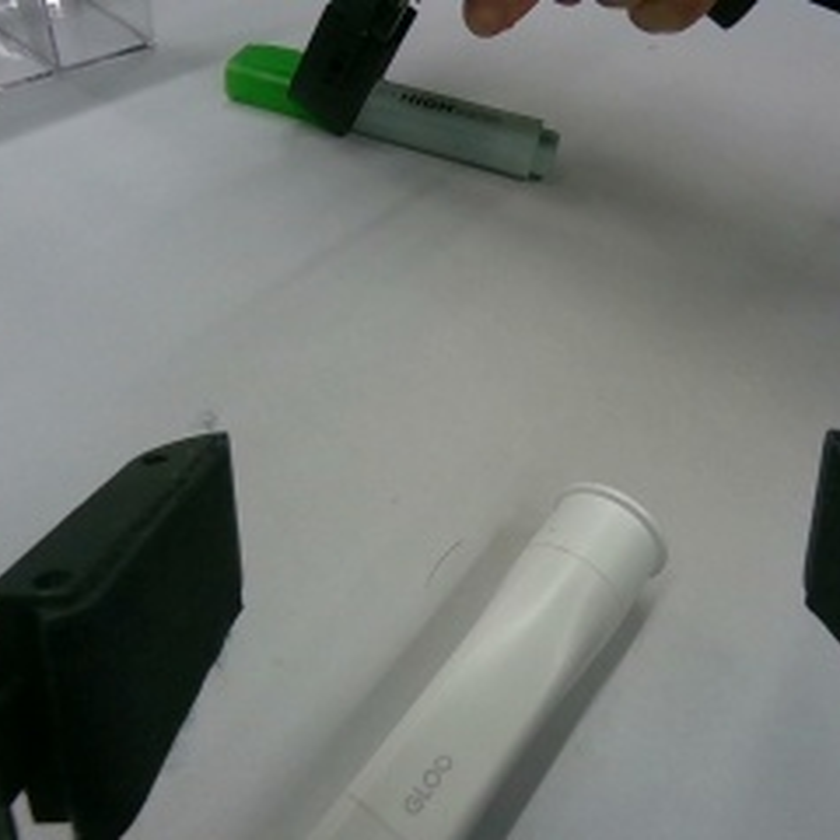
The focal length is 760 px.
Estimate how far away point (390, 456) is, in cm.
18.6
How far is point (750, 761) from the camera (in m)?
0.153
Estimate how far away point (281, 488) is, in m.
0.175
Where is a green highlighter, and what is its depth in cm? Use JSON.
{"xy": [477, 134], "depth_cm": 26.6}
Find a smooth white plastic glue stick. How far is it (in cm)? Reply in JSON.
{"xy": [418, 796], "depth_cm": 11.9}
